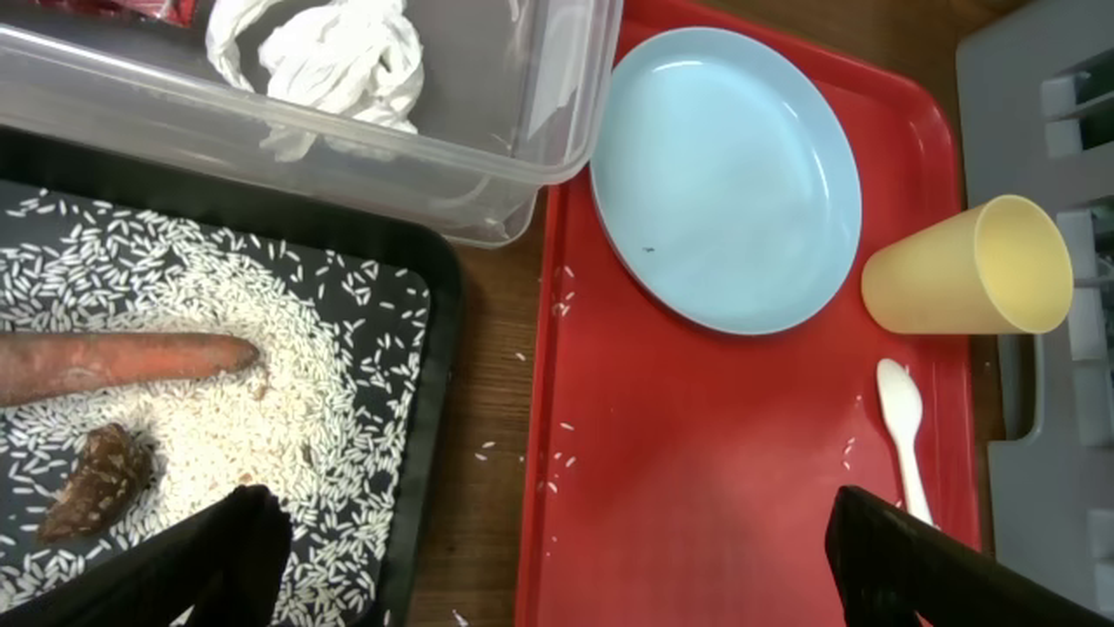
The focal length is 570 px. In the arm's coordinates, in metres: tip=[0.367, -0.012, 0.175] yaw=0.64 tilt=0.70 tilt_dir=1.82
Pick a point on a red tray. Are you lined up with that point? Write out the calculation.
Red tray: at (674, 530)
Where the gripper would land if it went straight down: (439, 456)
Gap right in the image ≈ 0.128 m
Gap up in the image ≈ -0.041 m
Image right, in the arm's axes = (cos(yaw), sin(yaw)) = (cos(0.64), sin(0.64)) = (0.802, 0.597)
Image up, in the arm's axes = (-sin(yaw), cos(yaw)) = (-0.597, 0.802)
Move = gap right × image right + gap up × image up = 0.128 × (0.802, 0.597) + (-0.041) × (-0.597, 0.802) = (0.127, 0.044) m
New position = tip + move = (0.367, -0.012) + (0.127, 0.044) = (0.494, 0.032) m
Distance to move = √(0.127² + 0.044²) = 0.134 m
Lined up (within 0.02 m)? 0.134 ≥ 0.02, so no
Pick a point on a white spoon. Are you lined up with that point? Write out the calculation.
White spoon: at (902, 408)
Where the gripper would land if it went straight down: (439, 456)
Gap right in the image ≈ 0.290 m
Gap up in the image ≈ 0.025 m
Image right, in the arm's axes = (cos(yaw), sin(yaw)) = (cos(0.64), sin(0.64)) = (0.802, 0.597)
Image up, in the arm's axes = (-sin(yaw), cos(yaw)) = (-0.597, 0.802)
Move = gap right × image right + gap up × image up = 0.290 × (0.802, 0.597) + 0.025 × (-0.597, 0.802) = (0.218, 0.193) m
New position = tip + move = (0.367, -0.012) + (0.218, 0.193) = (0.585, 0.181) m
Distance to move = √(0.218² + 0.193²) = 0.291 m
Lined up (within 0.02 m)? 0.291 ≥ 0.02, so no
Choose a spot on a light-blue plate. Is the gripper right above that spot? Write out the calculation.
Light-blue plate: at (724, 175)
Where the gripper would land if it went straight down: (439, 456)
Gap right in the image ≈ 0.165 m
Gap up in the image ≈ 0.164 m
Image right, in the arm's axes = (cos(yaw), sin(yaw)) = (cos(0.64), sin(0.64)) = (0.802, 0.597)
Image up, in the arm's axes = (-sin(yaw), cos(yaw)) = (-0.597, 0.802)
Move = gap right × image right + gap up × image up = 0.165 × (0.802, 0.597) + 0.164 × (-0.597, 0.802) = (0.034, 0.230) m
New position = tip + move = (0.367, -0.012) + (0.034, 0.230) = (0.401, 0.218) m
Distance to move = √(0.034² + 0.230²) = 0.232 m
Lined up (within 0.02 m)? 0.232 ≥ 0.02, so no
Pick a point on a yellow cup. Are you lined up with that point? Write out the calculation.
Yellow cup: at (972, 279)
Where the gripper would land if it went straight down: (439, 456)
Gap right in the image ≈ 0.257 m
Gap up in the image ≈ 0.088 m
Image right, in the arm's axes = (cos(yaw), sin(yaw)) = (cos(0.64), sin(0.64)) = (0.802, 0.597)
Image up, in the arm's axes = (-sin(yaw), cos(yaw)) = (-0.597, 0.802)
Move = gap right × image right + gap up × image up = 0.257 × (0.802, 0.597) + 0.088 × (-0.597, 0.802) = (0.154, 0.224) m
New position = tip + move = (0.367, -0.012) + (0.154, 0.224) = (0.521, 0.212) m
Distance to move = √(0.154² + 0.224²) = 0.272 m
Lined up (within 0.02 m)? 0.272 ≥ 0.02, so no
